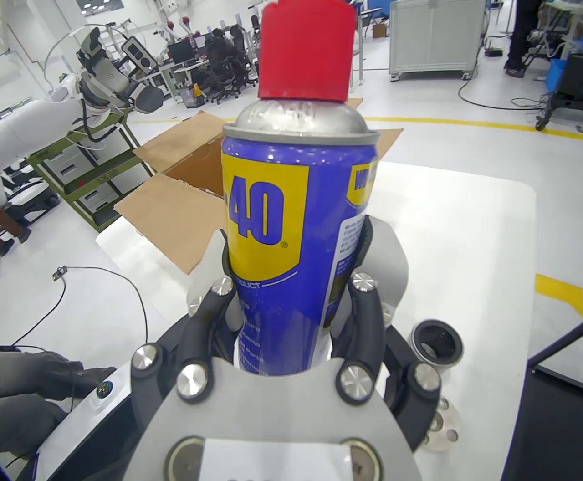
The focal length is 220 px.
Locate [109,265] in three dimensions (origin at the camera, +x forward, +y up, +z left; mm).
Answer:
(1438, -223, 1186)

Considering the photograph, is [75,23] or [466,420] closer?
[466,420]

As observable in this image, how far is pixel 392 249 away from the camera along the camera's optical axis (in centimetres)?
9.2

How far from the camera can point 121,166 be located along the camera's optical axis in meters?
1.528

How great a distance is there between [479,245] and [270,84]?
451 mm

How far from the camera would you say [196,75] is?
421.2 centimetres

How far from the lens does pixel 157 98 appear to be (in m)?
0.397

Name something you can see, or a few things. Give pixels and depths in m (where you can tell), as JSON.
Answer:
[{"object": "box", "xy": [183, 195], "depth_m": 0.376}, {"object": "black ring", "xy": [434, 342]}, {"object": "table", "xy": [456, 237], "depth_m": 0.376}, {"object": "can", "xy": [297, 204], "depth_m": 0.074}, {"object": "metal flange", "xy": [440, 428], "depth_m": 0.220}]

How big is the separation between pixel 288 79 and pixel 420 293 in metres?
0.369

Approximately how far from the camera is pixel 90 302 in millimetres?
1241

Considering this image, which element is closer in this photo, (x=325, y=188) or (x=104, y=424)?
(x=325, y=188)

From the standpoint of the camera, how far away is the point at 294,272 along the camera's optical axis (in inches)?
3.44

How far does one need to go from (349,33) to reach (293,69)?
0.070 ft

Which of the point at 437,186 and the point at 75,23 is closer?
the point at 437,186

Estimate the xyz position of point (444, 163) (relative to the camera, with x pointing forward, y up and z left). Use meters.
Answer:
(1.516, 0.505, -1.184)

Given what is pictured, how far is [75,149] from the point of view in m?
1.521

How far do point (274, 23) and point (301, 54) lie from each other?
0.50 inches

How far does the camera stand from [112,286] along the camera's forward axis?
1.300 meters
